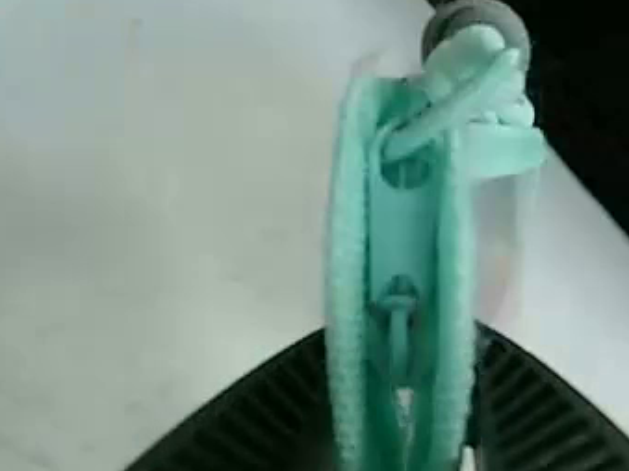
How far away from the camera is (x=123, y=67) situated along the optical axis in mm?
429

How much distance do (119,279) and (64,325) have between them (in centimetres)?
3.0

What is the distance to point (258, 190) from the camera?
1.402 ft

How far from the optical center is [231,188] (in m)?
0.423

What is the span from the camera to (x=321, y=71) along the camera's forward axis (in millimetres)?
464

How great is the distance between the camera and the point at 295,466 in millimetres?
104

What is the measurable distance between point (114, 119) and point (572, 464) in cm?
35.4

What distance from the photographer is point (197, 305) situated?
397 mm

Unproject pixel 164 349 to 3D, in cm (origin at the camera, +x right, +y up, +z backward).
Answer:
(-6.5, -5.0, -38.6)

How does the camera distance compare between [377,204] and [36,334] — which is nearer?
[377,204]

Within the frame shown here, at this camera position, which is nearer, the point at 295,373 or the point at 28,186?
the point at 295,373

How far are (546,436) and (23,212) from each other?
32.7 cm

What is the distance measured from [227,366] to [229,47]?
0.557 feet

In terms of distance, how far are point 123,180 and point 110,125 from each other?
2.9cm

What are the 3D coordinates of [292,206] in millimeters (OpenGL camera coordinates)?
(-11, 15, -429)

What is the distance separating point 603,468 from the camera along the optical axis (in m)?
0.095

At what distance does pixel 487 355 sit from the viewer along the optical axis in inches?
4.87

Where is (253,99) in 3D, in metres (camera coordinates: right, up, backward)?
(-0.032, 0.071, -0.445)

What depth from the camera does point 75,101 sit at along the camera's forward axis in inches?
16.33

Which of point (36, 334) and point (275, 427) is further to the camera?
point (36, 334)

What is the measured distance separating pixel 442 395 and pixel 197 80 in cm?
34.5
